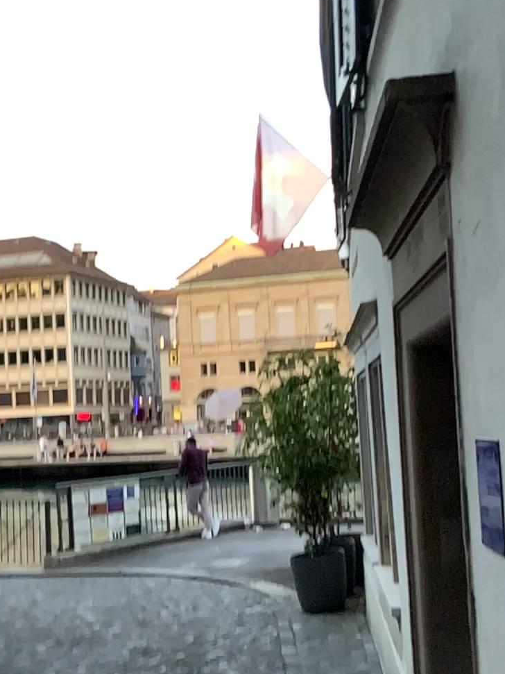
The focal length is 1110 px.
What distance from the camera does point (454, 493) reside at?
172 inches

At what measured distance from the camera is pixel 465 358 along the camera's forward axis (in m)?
3.02

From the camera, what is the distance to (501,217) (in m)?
2.45

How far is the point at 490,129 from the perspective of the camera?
2568 millimetres
